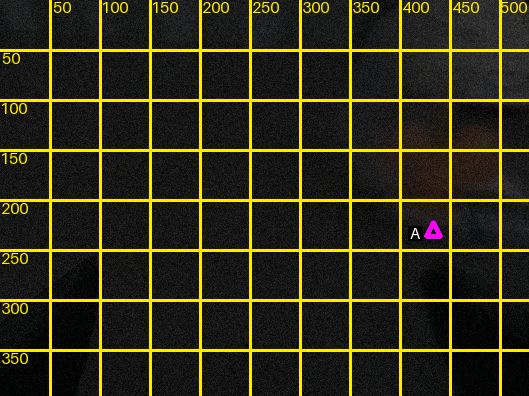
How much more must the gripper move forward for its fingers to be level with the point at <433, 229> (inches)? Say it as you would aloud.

Five inches

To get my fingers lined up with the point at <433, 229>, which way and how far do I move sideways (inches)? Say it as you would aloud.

Five inches right

